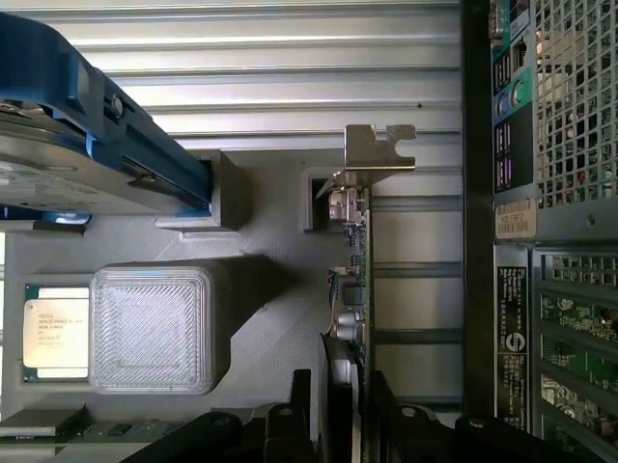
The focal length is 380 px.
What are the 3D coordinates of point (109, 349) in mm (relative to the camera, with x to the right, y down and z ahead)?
(-42, 24, 81)

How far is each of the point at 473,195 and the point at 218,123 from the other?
0.508ft

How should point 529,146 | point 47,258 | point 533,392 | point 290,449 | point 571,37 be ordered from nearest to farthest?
point 290,449
point 571,37
point 529,146
point 533,392
point 47,258

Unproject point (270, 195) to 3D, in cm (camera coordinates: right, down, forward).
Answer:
(-2.2, -2.4, 22.3)

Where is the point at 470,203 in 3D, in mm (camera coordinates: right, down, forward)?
(89, -18, 208)

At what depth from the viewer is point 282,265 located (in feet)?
0.723

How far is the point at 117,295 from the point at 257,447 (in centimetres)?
4.6

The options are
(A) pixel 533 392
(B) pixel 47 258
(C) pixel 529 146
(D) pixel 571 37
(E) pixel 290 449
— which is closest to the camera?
(E) pixel 290 449

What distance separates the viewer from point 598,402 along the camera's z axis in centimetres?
19.5

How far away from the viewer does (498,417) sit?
202 mm

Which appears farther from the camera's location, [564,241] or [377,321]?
[377,321]

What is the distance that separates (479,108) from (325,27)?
105mm

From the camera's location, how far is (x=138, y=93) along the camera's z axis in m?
0.234

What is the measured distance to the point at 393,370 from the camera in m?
0.222

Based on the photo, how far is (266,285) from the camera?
0.220 meters

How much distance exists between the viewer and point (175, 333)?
80 mm

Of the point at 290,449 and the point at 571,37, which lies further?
the point at 571,37

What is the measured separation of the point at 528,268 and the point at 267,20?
212mm

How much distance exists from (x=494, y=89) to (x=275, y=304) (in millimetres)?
170

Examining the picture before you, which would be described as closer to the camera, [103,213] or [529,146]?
[529,146]

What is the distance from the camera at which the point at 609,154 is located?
0.419 ft

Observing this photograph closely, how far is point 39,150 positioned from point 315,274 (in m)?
0.151

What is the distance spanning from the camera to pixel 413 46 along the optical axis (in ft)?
0.759
